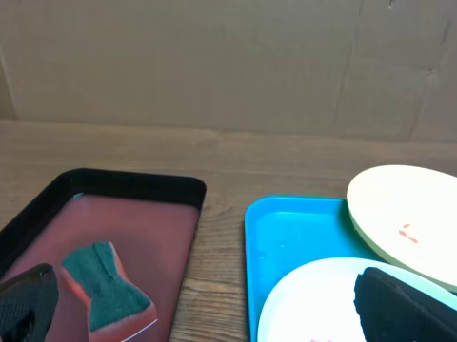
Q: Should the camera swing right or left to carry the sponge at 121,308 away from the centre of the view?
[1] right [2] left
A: [1] right
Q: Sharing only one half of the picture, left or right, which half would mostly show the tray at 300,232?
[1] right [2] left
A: [1] right
